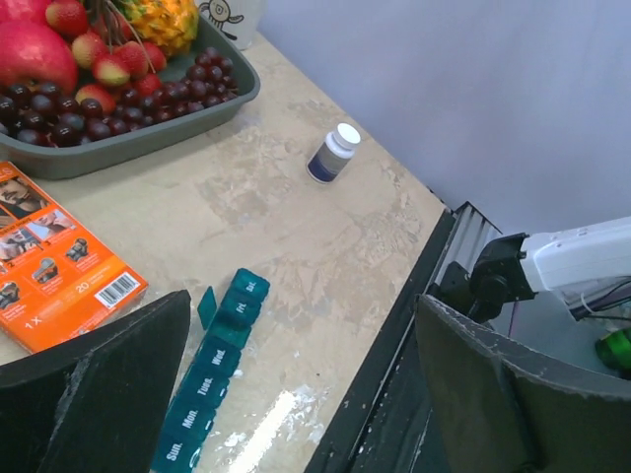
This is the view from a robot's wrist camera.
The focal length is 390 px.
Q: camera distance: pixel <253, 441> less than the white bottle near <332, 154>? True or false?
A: True
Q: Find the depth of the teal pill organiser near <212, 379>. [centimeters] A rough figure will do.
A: 34 centimeters
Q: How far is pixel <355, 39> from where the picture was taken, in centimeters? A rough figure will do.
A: 72 centimeters
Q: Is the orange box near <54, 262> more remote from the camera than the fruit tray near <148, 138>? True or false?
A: False
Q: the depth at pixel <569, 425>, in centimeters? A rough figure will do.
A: 6 centimeters
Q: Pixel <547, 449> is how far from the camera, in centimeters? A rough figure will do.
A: 6 centimeters
